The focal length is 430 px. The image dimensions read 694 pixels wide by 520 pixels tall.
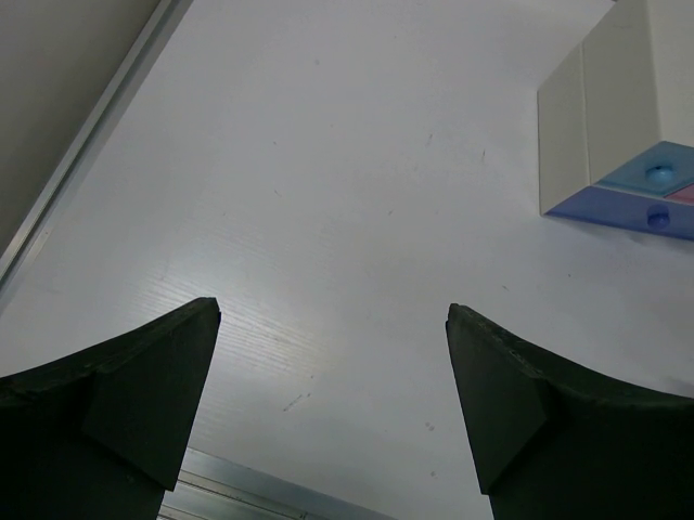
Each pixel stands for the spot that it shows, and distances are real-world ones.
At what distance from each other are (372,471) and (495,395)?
31.1 cm

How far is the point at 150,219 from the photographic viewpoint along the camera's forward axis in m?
0.402

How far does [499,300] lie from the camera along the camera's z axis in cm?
43.2

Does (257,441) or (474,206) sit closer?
(257,441)

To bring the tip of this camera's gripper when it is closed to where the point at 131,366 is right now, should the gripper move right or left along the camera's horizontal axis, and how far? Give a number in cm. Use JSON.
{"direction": "left", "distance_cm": 4.1}

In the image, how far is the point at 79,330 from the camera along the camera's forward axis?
367 mm

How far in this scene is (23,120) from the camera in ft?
1.287

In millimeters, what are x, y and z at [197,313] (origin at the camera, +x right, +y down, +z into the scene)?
(-47, 16, 133)

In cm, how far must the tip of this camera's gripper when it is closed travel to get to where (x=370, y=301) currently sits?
26.5

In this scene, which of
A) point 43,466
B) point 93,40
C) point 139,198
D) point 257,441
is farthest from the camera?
point 93,40

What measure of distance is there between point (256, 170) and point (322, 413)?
244mm

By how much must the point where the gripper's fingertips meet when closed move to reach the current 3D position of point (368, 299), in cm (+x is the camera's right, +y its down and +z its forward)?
(2.6, 1.8, 26.3)

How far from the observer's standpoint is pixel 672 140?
31.9cm

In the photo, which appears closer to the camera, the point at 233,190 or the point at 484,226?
the point at 233,190

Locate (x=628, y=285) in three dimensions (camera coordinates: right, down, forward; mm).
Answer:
(306, 23, 459)

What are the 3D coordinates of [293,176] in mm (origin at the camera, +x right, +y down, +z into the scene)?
(-55, -90, 435)

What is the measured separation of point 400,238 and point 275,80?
0.220 metres

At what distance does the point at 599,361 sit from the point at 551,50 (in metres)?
0.384

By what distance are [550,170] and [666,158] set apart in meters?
0.128

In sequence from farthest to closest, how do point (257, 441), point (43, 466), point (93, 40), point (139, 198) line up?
point (93, 40) → point (139, 198) → point (257, 441) → point (43, 466)

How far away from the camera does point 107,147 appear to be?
0.415 metres

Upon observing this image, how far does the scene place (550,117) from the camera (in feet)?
1.555

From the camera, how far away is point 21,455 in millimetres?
62

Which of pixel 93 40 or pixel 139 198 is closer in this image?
pixel 139 198

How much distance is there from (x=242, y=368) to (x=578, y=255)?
36.9 centimetres

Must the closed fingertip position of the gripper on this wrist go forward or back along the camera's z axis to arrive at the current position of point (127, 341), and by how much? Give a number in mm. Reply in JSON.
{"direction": "back", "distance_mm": 48}

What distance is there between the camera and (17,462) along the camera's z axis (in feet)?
0.202
